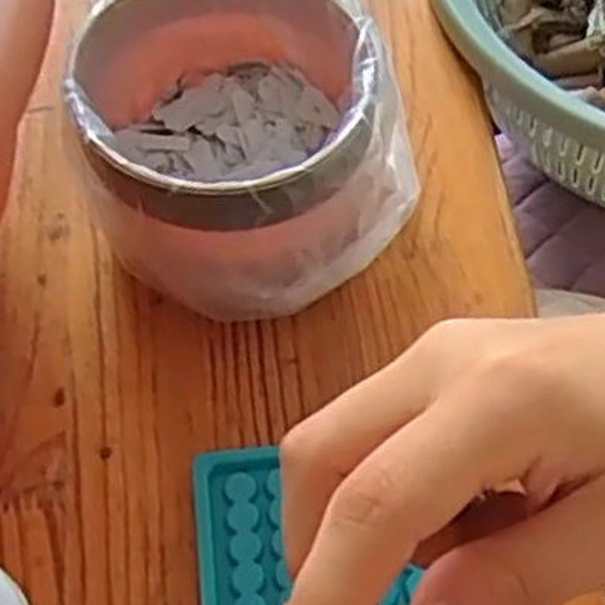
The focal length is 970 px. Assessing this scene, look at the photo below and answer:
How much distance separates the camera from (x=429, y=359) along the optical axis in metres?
0.21

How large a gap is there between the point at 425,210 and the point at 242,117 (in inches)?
3.56

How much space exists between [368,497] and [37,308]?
27.1 cm

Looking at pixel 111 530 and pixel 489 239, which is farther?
pixel 489 239

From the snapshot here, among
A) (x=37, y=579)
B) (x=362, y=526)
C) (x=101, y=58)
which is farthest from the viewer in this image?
(x=101, y=58)

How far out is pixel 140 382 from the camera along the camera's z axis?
399mm

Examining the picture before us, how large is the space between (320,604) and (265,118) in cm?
27.9

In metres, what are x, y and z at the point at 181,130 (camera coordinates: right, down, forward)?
(-0.051, -0.073, 0.425)

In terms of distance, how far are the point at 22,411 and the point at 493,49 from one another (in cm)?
28.1

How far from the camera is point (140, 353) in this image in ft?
1.34

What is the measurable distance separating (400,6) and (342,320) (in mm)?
189

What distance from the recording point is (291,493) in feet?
0.66

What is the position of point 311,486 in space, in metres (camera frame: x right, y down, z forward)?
(0.002, 0.038, 0.199)

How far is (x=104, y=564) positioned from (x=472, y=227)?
211 mm

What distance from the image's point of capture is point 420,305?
1.381 feet

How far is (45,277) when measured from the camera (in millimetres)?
423

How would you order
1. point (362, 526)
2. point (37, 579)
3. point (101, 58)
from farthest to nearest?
point (101, 58)
point (37, 579)
point (362, 526)

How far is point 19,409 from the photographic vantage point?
1.276 ft

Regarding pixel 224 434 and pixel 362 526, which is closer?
pixel 362 526

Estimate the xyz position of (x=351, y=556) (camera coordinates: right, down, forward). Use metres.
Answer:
(0.009, 0.046, 0.172)

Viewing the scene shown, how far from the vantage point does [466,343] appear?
204 mm

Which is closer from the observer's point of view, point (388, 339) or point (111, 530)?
point (111, 530)

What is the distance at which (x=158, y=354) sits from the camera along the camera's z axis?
404 millimetres
